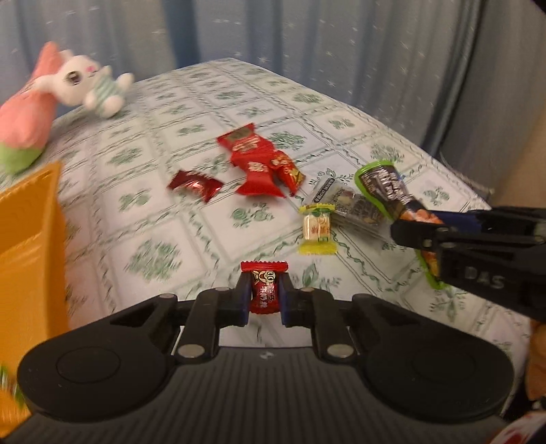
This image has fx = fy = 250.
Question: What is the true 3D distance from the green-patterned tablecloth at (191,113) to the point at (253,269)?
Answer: 0.314 metres

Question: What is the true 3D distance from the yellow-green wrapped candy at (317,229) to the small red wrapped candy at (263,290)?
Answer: 0.090 metres

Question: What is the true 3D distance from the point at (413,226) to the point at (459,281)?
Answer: 0.058 metres

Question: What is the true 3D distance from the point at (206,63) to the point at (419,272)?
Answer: 0.656 metres

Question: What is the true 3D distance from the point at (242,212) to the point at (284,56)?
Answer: 0.685 metres

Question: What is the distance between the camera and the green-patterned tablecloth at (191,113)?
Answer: 0.364 metres

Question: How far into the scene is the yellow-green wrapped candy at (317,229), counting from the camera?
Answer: 0.205 metres

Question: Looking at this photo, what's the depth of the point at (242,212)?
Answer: 0.236 metres

